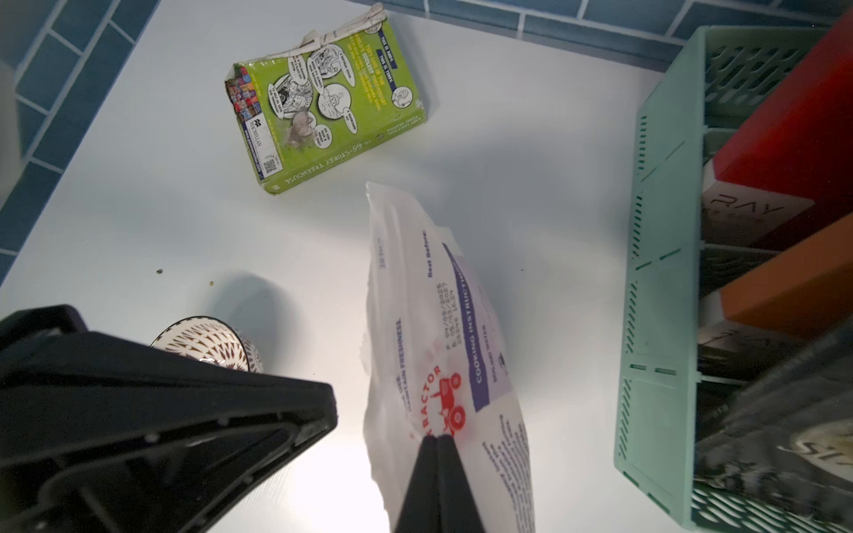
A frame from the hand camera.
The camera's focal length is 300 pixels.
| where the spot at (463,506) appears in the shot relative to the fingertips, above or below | Below |
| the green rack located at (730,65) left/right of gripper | Right |
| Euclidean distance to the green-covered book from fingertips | 33.6cm |
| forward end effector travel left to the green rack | 23.8cm |
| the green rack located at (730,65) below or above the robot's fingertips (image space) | Above |
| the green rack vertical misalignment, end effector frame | 12.4cm up |
